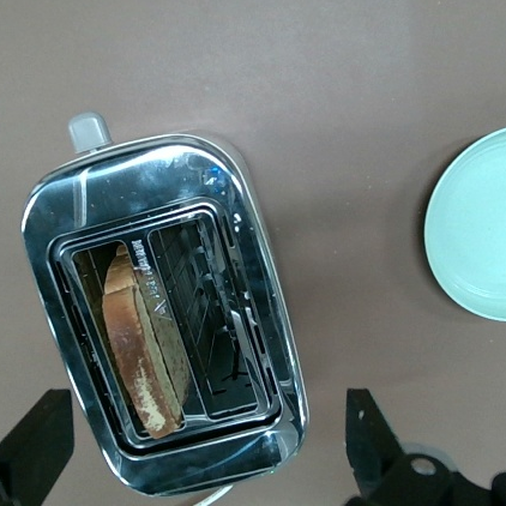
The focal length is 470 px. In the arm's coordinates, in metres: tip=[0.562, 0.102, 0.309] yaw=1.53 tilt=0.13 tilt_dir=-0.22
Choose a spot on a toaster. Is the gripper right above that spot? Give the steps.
Toaster: pixel (248, 291)
Where the gripper would land: (229, 273)
Error right in the image ≈ 0.013 m
Error up in the image ≈ -0.012 m
Image right, in the arm's axes = (cos(yaw), sin(yaw)) = (cos(1.53), sin(1.53)) = (0.041, 0.999)
Image up, in the arm's axes = (-sin(yaw), cos(yaw)) = (-0.999, 0.041)
Move = error right × image right + error up × image up = 0.013 × (0.041, 0.999) + (-0.012) × (-0.999, 0.041) = (0.013, 0.012) m
Target = tip + move = (0.562, 0.102) + (0.013, 0.012) = (0.575, 0.114) m
Length of the move = √(0.013² + 0.012²) = 0.018 m
Lined up (within 0.02 m)? 0.018 < 0.02, so yes
